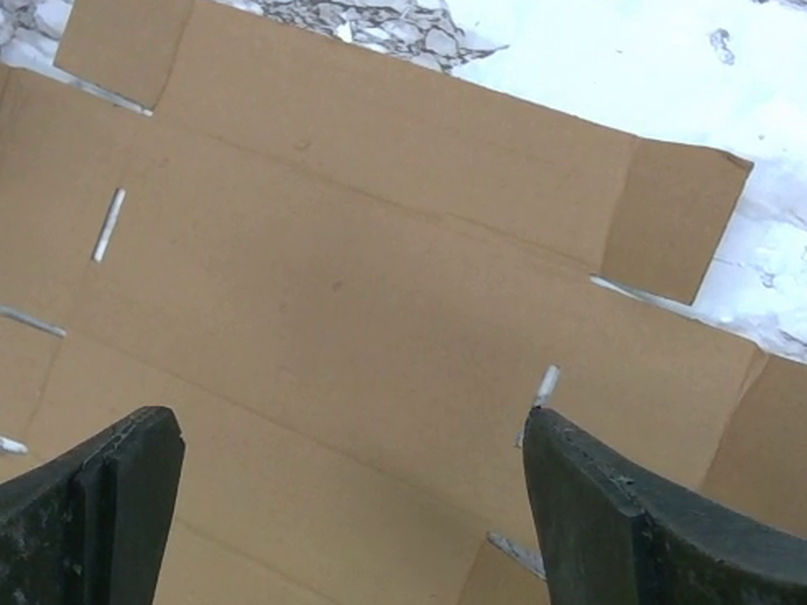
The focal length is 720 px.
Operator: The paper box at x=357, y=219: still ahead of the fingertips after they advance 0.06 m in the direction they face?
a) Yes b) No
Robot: a
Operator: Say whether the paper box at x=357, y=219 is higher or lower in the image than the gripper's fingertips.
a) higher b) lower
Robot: a
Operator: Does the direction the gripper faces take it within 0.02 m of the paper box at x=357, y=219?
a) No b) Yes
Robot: a
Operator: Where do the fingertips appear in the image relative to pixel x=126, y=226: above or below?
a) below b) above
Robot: a
